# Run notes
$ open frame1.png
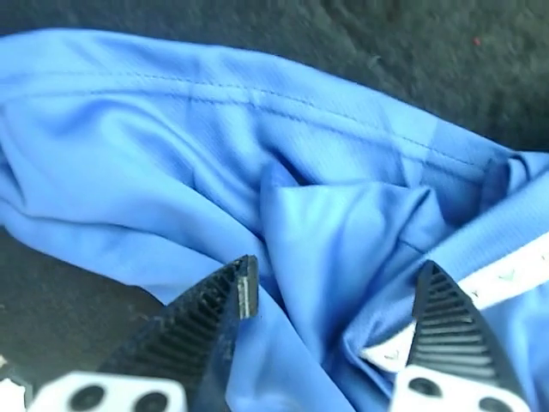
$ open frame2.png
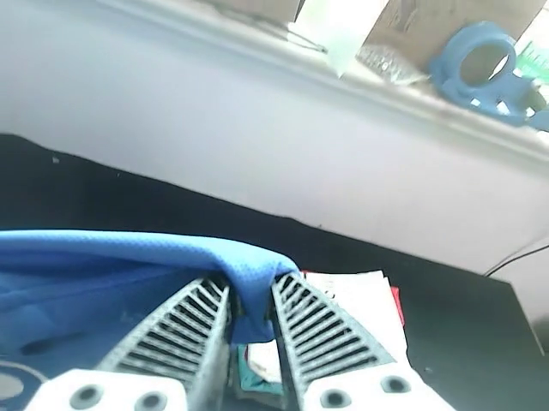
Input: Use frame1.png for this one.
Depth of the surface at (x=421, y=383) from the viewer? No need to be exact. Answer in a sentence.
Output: The picture puts the surface at (x=421, y=383) at a depth of 77 millimeters.
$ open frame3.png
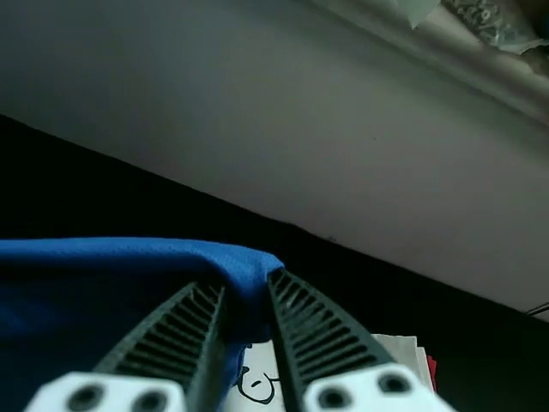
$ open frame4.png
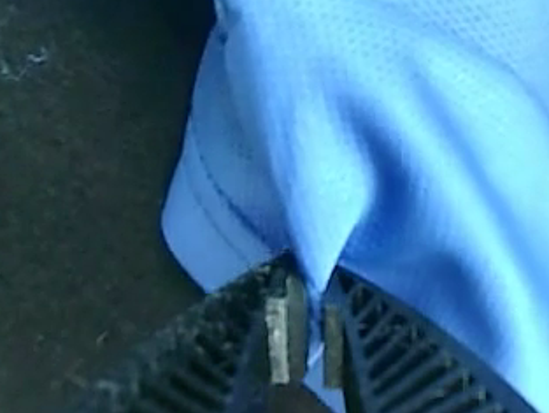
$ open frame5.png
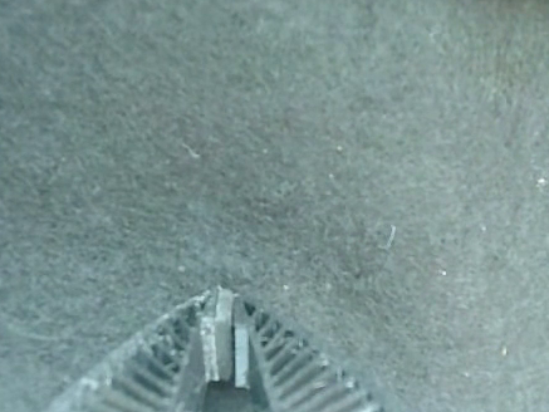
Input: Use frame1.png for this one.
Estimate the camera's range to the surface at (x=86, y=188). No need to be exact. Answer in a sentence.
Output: The picture puts the surface at (x=86, y=188) at a depth of 147 millimeters.
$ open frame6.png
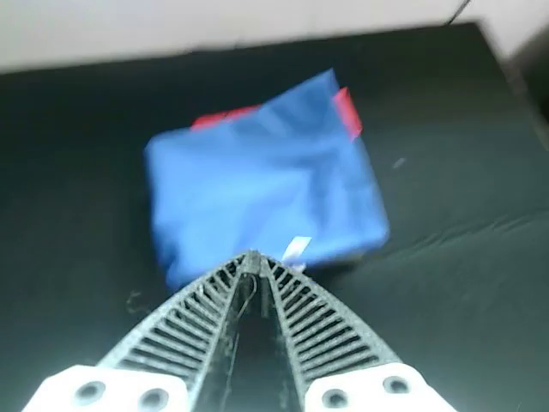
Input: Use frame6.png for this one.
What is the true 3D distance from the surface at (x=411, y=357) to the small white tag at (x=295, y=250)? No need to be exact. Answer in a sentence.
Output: The distance of the surface at (x=411, y=357) from the small white tag at (x=295, y=250) is about 149 millimeters.
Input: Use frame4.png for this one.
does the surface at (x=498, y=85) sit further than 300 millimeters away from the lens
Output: No
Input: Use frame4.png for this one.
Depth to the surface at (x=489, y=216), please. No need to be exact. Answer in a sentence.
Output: The surface at (x=489, y=216) appears at a camera distance of 140 millimeters.
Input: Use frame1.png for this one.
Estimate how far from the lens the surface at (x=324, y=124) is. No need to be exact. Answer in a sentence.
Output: Relative to the camera, the surface at (x=324, y=124) sits at a depth of 142 millimeters.
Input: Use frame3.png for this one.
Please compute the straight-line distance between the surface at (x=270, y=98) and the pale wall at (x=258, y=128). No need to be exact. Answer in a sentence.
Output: The straight-line distance between the surface at (x=270, y=98) and the pale wall at (x=258, y=128) is 39 millimeters.
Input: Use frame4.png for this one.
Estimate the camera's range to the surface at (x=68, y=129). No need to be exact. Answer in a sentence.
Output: Relative to the camera, the surface at (x=68, y=129) sits at a depth of 163 millimeters.
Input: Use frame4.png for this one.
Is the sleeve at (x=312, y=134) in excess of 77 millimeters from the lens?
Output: Yes
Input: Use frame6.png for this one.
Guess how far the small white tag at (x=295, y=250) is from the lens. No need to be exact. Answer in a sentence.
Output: The estimated depth of the small white tag at (x=295, y=250) from the camera is 329 millimeters.
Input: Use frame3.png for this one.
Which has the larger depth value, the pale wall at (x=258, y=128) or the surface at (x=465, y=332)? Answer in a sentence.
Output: Of the pale wall at (x=258, y=128) and the surface at (x=465, y=332), the one with the larger depth is the surface at (x=465, y=332).
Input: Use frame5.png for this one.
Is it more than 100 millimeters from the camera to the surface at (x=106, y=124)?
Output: Yes
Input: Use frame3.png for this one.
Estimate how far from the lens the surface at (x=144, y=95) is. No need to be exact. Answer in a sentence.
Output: Relative to the camera, the surface at (x=144, y=95) sits at a depth of 393 millimeters.
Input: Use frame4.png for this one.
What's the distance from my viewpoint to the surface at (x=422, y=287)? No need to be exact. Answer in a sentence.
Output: The camera's distance to the surface at (x=422, y=287) comes out to 145 millimeters.
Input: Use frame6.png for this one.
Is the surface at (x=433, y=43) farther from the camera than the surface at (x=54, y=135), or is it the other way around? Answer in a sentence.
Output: When the surface at (x=433, y=43) and the surface at (x=54, y=135) are compared by camera distance, the farther is the surface at (x=433, y=43).
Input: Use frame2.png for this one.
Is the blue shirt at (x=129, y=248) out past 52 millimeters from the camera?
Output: Yes
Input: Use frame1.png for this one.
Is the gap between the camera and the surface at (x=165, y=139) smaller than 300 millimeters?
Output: Yes
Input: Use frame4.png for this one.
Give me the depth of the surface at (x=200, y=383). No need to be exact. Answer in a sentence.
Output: By my estimate, the surface at (x=200, y=383) is 102 millimeters from the camera.
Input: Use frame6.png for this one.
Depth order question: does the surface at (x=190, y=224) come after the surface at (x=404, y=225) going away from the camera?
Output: No
